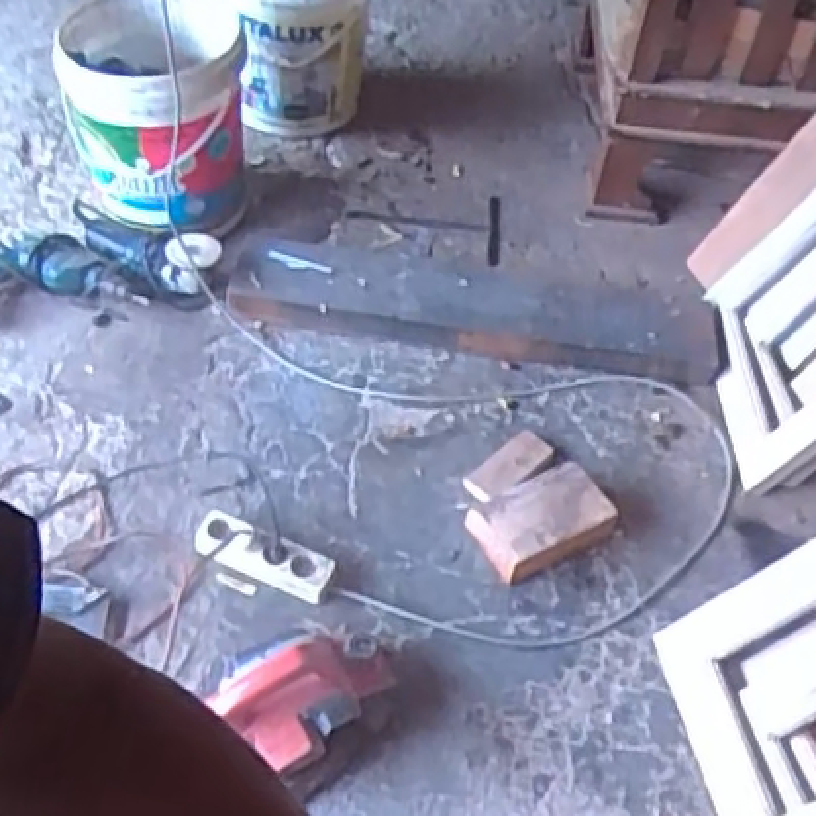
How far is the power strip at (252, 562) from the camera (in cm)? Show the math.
Endpoints: (197, 528), (328, 586)
True size ≈ 20.4 cm
Size in the image = sqrt((328 - 197)^2 + (586 - 528)^2) = 143 px
Focal length ≈ 1100 px
Distance = focal length * true size / size in the image = 1100 * 20.4 / 143 = 156.9 cm
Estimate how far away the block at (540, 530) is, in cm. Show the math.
Endpoints: (481, 550), (602, 490)
True size ≈ 20.2 cm
Size in the image = sqrt((602 - 481)^2 + (550 - 490)^2) = 135 px
Distance = focal length * true size / size in the image = 1100 * 20.2 / 135 = 164.6 cm
